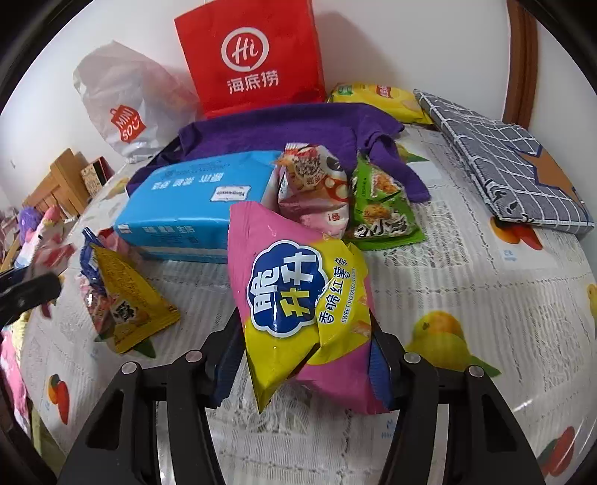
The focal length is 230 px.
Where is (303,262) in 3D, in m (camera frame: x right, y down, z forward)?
(0.000, 0.003, 0.090)

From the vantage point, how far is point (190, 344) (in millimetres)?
141

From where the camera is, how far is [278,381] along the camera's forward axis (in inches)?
2.96

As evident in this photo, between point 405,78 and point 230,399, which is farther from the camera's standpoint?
point 405,78

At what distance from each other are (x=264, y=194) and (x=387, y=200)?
0.079 m

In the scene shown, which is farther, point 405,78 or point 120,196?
point 405,78

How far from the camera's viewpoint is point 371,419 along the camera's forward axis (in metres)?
0.099

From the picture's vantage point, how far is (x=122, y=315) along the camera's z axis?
0.129 meters

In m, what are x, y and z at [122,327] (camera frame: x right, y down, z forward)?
(-0.140, 0.057, 0.130)

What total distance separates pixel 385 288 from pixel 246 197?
112 mm

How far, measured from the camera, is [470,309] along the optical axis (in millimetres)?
129

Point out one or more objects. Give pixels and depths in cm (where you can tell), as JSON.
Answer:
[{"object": "yellow chip bag", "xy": [377, 99], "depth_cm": 31.0}, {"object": "yellow pack", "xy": [127, 302], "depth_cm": 13.1}, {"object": "pink snack bag", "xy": [317, 190], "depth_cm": 14.0}, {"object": "folded checked cloth", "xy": [504, 157]}, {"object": "pink-and-yellow sweet potato chip bag", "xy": [302, 310], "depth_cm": 8.3}]

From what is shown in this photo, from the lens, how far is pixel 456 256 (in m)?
0.157

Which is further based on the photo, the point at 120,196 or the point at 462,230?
the point at 120,196

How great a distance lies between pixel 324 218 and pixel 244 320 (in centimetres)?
9.2

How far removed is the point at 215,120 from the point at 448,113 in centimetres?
39.0

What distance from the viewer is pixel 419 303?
0.460 feet

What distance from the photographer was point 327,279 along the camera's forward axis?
0.087 meters
